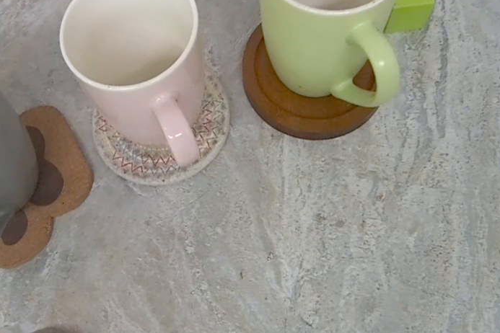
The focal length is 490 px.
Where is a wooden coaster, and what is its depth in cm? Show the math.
Position in the image: (302, 117)
Opposite edges: (243, 60), (347, 133)
Span in the image = √((347 − 243)² + (133 − 60)²) = 127 px
Physical span ≈ 9.3 cm
Depth = focal length × physical span / span in the image = 490 × 9.3 / 127 = 35.9 cm
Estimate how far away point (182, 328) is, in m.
0.317
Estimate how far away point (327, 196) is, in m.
0.338
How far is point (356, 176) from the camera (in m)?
0.341
